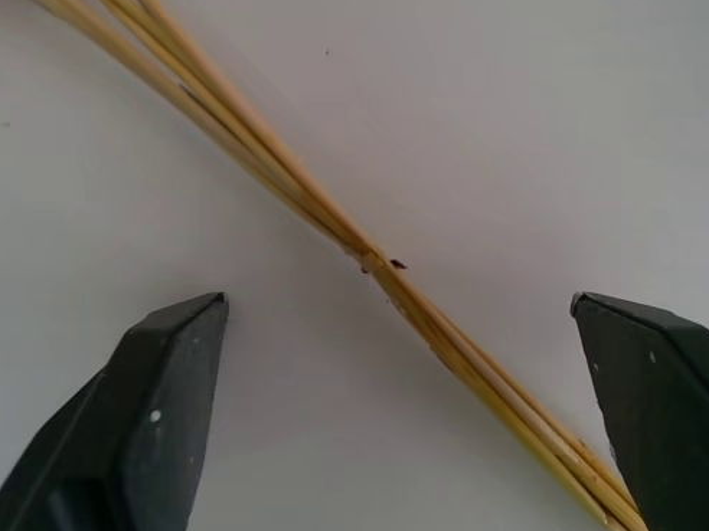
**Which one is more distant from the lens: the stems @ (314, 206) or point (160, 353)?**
stems @ (314, 206)

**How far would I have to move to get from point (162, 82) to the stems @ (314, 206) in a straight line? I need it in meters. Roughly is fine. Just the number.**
0.03

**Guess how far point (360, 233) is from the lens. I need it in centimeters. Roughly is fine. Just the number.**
11

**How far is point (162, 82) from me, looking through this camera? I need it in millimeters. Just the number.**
99

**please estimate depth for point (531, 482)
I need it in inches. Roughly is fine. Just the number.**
4

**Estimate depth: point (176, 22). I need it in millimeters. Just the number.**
100

